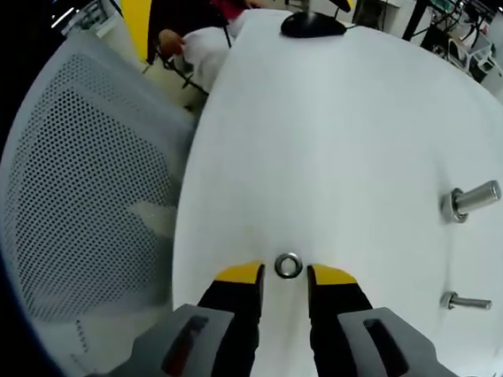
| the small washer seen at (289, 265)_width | 0.7 in |
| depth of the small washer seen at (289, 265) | 4.8 in |
